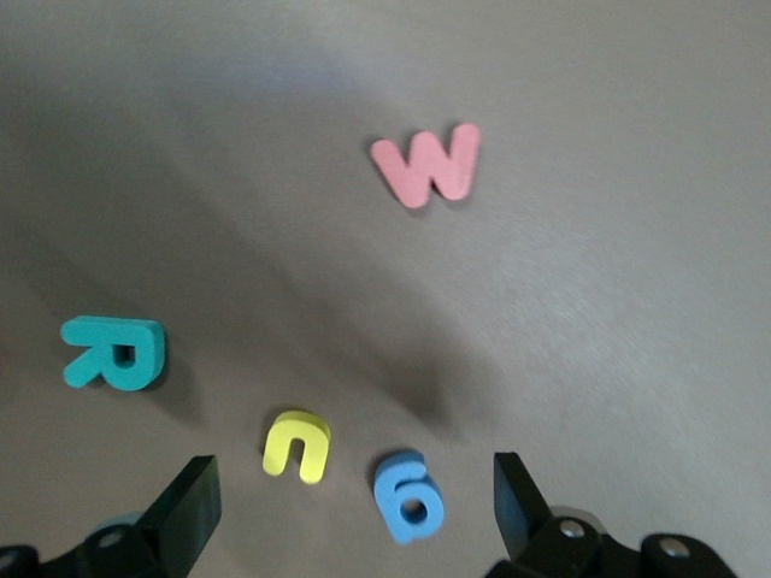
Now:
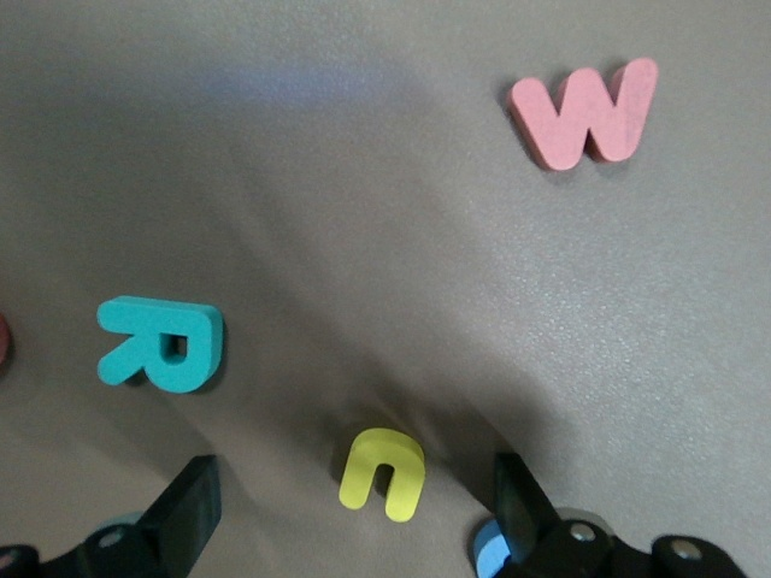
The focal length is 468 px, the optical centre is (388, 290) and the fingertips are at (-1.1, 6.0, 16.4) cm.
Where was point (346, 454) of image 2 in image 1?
[266, 432]
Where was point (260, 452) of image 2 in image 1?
[199, 435]
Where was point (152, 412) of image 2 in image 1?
[110, 408]
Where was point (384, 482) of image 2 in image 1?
[298, 452]
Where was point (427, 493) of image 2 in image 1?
[331, 456]
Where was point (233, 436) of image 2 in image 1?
[176, 425]
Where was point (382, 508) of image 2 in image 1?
[297, 473]
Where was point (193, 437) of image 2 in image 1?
[144, 427]
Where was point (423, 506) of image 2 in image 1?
[329, 467]
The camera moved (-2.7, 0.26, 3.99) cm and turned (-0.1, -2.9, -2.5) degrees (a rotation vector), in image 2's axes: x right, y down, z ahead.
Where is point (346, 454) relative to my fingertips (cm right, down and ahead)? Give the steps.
Match in image 1: (266, 432)
Lens distortion: small
With the camera's turn undone = (266, 432) rotated by (0.1, 2.9, 2.5) degrees = (285, 425)
Shift in x = 285 − 346 = -61 px
Pixels from centre = 285 − 388 = -103 px
Depth = (focal length × move right − pixels from centre × move ahead) / shift = (468 × (-2.7) − (-103) × 3.99) / (-61) = (-1263.6 − (-410.97)) / (-61) = -852.63 / (-61) = 14.0 cm
Right of the camera = (x − centre x) × depth / focal length = (346 − 388) × 14.0 / 468 = -1.3 cm
Down from the camera = (y − centre y) × depth / focal length = (454 − 290) × 14.0 / 468 = 4.9 cm
Offset = (right, down, depth) − fingertips = (-1.3, 4.9, 14.0) − (-1.1, 6.0, 16.4) = (-0.2, -1.1, -2.4) cm
Between the fingers? maybe
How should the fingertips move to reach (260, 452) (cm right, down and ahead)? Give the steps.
Match in image 1: (199, 435)
Lens distortion: small
With the camera's turn undone = (199, 435) rotated by (0.1, 2.9, 2.5) degrees = (220, 424)
Shift in x = 220 − 260 = -40 px
Pixels from centre = 220 − 388 = -168 px
Depth = (focal length × move right − pixels from centre × move ahead) / shift = (468 × (-2.7) − (-168) × 3.99) / (-40) = (-1263.6 − (-670.32)) / (-40) = -593.28 / (-40) = 14.8 cm
Right of the camera = (x − centre x) × depth / focal length = (260 − 388) × 14.8 / 468 = -4.0 cm
Down from the camera = (y − centre y) × depth / focal length = (452 − 290) × 14.8 / 468 = 5.1 cm
Offset = (right, down, depth) − fingertips = (-4.0, 5.1, 14.8) − (-1.1, 6.0, 16.4) = (-2.9, -0.9, -1.6) cm
Between the fingers? maybe
